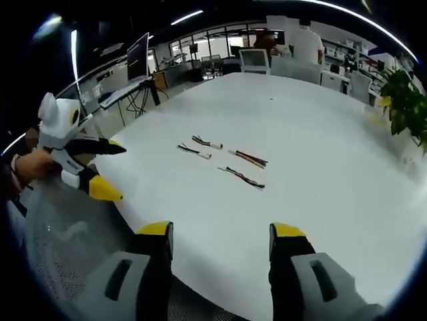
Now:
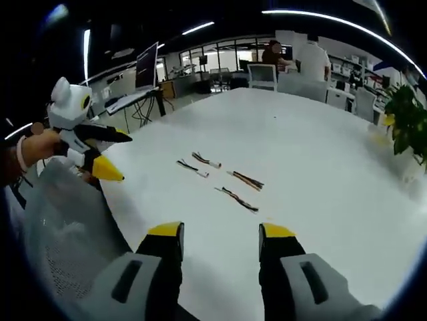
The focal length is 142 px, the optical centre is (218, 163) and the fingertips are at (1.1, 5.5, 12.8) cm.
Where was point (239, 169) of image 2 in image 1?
[241, 149]
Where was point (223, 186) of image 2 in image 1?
[227, 165]
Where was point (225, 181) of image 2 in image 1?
[228, 161]
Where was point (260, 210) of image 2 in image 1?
[266, 186]
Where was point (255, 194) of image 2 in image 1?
[259, 171]
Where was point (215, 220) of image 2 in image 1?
[222, 200]
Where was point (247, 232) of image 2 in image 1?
[253, 210]
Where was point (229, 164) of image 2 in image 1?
[231, 145]
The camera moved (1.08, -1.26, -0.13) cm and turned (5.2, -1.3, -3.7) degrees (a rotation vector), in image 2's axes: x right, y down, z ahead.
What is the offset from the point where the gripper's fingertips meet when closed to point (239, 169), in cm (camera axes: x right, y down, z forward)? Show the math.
In image 1: (241, 149)
Lens distortion: small
Without the rotation = (241, 149) rotated by (-5.2, 1.3, 3.7) degrees = (245, 164)
Disparity in x = 245 - 239 = 6 px, too small to triangulate
Depth ~ 30.1 cm
Right of the camera ~ 4.7 cm
Down from the camera ~ 1.3 cm
Offset = (right, down, depth) - fingertips = (4.7, 1.3, 30.1) - (1.1, 5.5, 12.8) = (3.6, -4.2, 17.3) cm
Between the fingers? no
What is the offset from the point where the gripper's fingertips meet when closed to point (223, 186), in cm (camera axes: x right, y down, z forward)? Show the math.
In image 1: (227, 165)
Lens distortion: small
Without the rotation = (227, 165) rotated by (-5.2, 1.3, 3.7) degrees = (230, 179)
Disparity in x = 230 - 223 = 7 px, too small to triangulate
Depth ~ 27.0 cm
Right of the camera = (x - centre x) * depth / focal length = (223 - 218) * 27.0 / 142 = 1.0 cm
Down from the camera = (y - centre y) * depth / focal length = (186 - 163) * 27.0 / 142 = 4.4 cm
Offset = (right, down, depth) - fingertips = (1.0, 4.4, 27.0) - (1.1, 5.5, 12.8) = (-0.1, -1.1, 14.2) cm
Between the fingers? no
